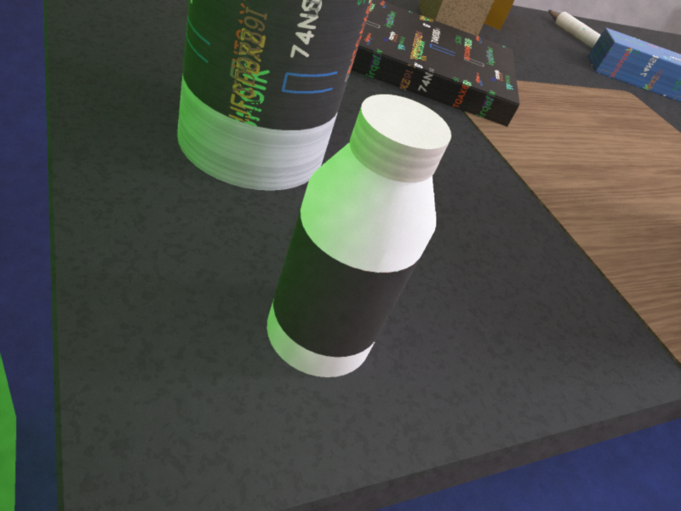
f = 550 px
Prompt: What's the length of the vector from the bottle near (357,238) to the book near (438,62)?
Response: 12.6 in.

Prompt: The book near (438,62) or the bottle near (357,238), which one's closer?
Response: The bottle.

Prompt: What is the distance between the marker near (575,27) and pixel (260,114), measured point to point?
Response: 22.4 in.

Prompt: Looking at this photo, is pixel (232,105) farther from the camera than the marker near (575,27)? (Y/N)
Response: N.

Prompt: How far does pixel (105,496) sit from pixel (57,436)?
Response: 1.1 in.

